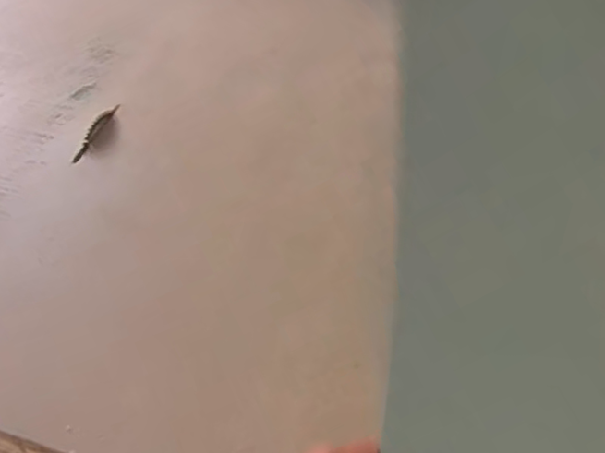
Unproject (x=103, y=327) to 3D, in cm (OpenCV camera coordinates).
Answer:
(-26.9, 13.6, 86.0)

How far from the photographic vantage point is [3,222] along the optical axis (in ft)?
3.124

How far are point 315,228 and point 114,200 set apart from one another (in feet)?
1.035

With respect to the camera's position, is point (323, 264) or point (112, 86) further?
point (112, 86)

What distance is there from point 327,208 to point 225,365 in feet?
0.914

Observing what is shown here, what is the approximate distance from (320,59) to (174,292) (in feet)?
1.782

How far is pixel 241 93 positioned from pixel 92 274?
1.360 feet

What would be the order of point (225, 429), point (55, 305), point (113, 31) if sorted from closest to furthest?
point (225, 429)
point (55, 305)
point (113, 31)

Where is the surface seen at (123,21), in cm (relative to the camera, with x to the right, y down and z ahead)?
(-34.3, -39.1, 123.4)

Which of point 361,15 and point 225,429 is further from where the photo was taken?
point 361,15

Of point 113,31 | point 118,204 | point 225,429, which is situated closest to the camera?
point 225,429

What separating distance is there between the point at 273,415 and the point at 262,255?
250 millimetres

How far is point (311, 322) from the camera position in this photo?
84.7 cm

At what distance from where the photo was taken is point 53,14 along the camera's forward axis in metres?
1.247

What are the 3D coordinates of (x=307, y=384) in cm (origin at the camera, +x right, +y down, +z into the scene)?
(0.5, 19.1, 78.0)

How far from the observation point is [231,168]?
101.5cm

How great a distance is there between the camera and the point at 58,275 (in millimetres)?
901

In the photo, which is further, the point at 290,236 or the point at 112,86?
the point at 112,86

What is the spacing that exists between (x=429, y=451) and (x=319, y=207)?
511mm

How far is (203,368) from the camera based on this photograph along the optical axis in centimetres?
81.7

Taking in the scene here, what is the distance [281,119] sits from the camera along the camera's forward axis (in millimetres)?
1081

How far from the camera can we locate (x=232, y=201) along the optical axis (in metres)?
0.979

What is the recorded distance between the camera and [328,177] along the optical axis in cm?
98.1
